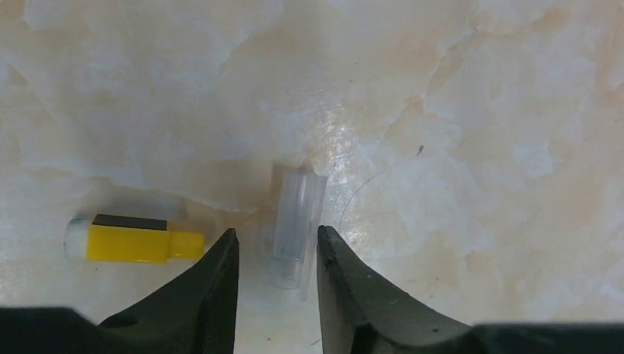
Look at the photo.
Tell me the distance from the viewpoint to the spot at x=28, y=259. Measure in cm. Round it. 13 centimetres from the camera.
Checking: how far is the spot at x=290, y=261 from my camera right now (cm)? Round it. The spot at x=290, y=261 sits about 16 centimetres away.
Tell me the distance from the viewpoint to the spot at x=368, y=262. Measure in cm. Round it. It's about 17 centimetres away.
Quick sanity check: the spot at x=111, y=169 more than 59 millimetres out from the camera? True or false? true
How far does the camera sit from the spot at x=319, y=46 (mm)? Maybe 148 millimetres.
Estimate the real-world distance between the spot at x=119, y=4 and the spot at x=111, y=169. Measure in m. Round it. I get 0.05 metres.
